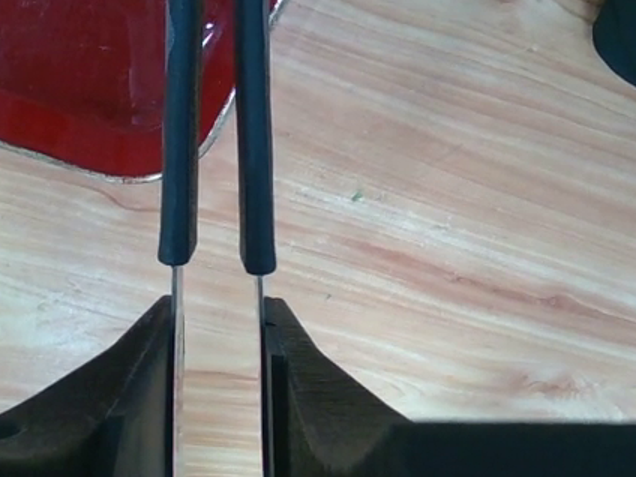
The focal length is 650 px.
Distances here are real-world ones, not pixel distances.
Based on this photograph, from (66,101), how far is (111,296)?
0.09 m

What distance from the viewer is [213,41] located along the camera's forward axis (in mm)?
195

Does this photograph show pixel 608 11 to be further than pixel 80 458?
Yes

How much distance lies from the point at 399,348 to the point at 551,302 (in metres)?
0.07

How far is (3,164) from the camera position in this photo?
216 mm

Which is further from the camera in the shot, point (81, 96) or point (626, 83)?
point (626, 83)

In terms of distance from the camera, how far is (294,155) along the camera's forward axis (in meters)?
0.24

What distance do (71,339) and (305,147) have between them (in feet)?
0.45

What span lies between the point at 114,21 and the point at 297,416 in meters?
0.15

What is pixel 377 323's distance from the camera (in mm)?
306

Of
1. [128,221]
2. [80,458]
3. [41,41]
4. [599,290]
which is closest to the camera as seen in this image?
[80,458]

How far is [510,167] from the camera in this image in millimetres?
261

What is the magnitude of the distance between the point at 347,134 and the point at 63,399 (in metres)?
0.17

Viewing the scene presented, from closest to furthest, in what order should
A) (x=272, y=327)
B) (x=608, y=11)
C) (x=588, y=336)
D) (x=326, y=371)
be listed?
(x=326, y=371) < (x=272, y=327) < (x=608, y=11) < (x=588, y=336)

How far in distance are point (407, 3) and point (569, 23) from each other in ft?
0.19

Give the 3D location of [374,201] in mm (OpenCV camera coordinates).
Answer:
(21, -15, 259)

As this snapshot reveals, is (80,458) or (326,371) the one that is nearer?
(80,458)

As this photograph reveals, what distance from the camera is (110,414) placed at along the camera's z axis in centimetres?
7.8

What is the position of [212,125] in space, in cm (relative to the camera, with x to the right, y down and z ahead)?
(-3.4, -3.6, 20.1)

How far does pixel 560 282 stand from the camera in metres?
0.31

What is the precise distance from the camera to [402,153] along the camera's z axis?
24.8cm

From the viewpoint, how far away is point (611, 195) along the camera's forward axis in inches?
11.10

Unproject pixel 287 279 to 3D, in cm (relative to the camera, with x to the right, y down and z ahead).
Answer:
(-1.4, 1.8, 27.8)
